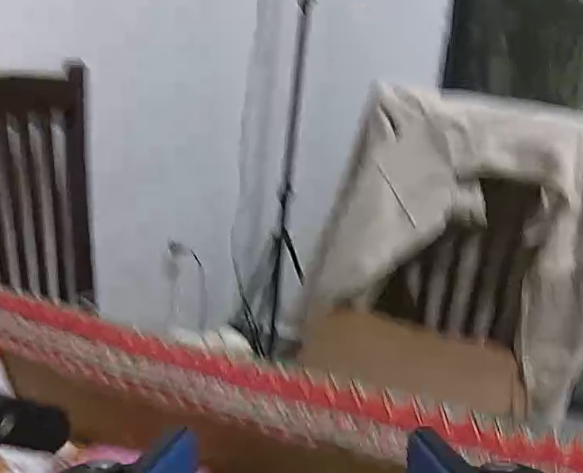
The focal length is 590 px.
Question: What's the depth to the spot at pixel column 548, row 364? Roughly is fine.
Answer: ~100 cm

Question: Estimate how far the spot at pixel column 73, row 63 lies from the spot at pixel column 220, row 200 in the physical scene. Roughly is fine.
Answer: ~71 cm

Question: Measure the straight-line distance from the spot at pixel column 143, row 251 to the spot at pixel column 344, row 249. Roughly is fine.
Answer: ~55 cm

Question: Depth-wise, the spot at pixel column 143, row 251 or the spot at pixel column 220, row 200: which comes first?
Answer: the spot at pixel column 143, row 251

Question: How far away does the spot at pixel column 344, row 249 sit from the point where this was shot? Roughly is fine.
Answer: ~110 cm

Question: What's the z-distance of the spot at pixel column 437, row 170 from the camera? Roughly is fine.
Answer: ~103 cm

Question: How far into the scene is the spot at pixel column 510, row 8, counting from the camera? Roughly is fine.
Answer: ~172 cm

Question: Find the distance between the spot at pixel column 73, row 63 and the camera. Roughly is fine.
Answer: ~103 cm

